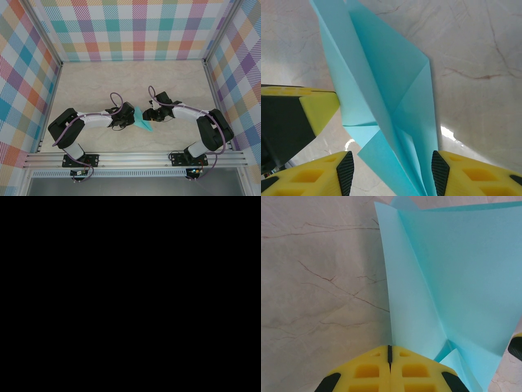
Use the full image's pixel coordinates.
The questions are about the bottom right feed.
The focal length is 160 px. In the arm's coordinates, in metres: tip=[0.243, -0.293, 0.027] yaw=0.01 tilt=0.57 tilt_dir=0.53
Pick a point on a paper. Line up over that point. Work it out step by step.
Paper: at (456, 277)
Going straight down, the gripper lands at: (382, 347)
Error right in the image ~ 0.033 m
Error up in the image ~ 0.044 m
Image right, in the arm's axes = (cos(yaw), sin(yaw)) = (cos(0.01), sin(0.01)) = (1.000, 0.010)
Image up, in the arm's axes = (-sin(yaw), cos(yaw)) = (-0.010, 1.000)
Move = error right * image right + error up * image up = 0.033 * (1.000, 0.010) + 0.044 * (-0.010, 1.000) = (0.033, 0.044) m
New position = tip + move = (0.243, -0.293) + (0.033, 0.044) = (0.276, -0.249) m
Distance to move = sqrt(0.033**2 + 0.044**2) = 0.055 m
Lined up already (within 0.02 m)? 0.055 >= 0.02, so no
